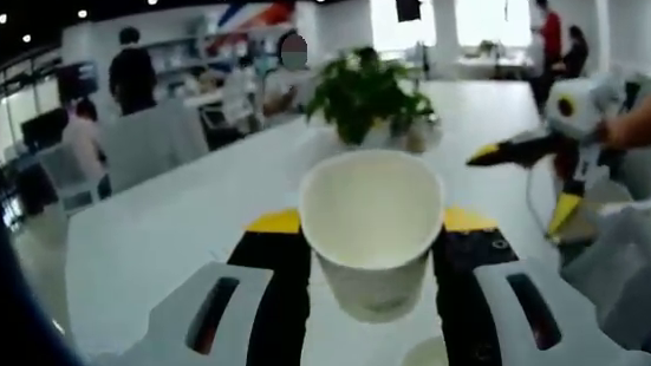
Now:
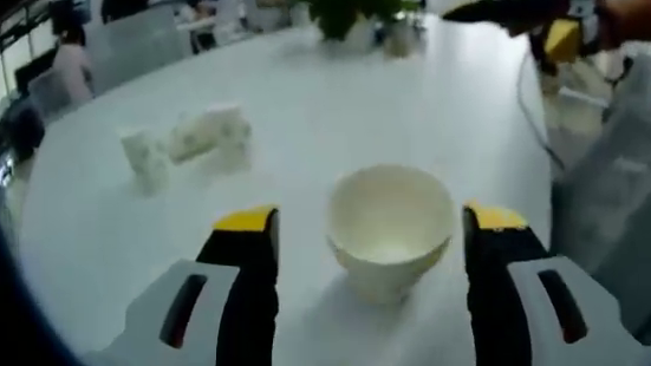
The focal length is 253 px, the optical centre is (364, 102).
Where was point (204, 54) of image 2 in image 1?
[222, 150]
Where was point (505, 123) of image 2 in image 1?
[520, 223]
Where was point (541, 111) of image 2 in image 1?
[552, 198]
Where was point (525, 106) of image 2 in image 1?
[537, 197]
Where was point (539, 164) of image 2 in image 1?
[549, 261]
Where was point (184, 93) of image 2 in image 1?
[215, 208]
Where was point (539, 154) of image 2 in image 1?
[550, 249]
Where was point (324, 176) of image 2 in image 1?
hidden
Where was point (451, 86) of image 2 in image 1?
[470, 188]
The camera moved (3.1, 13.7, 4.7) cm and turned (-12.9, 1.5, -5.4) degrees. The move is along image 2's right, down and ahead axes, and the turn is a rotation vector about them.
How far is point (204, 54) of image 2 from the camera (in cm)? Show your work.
In image 1: (222, 150)
Lens distortion: too large to triangulate
Depth ~ 88.7 cm
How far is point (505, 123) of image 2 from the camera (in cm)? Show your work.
In image 1: (520, 223)
Lens distortion: too large to triangulate
Depth ~ 39.2 cm
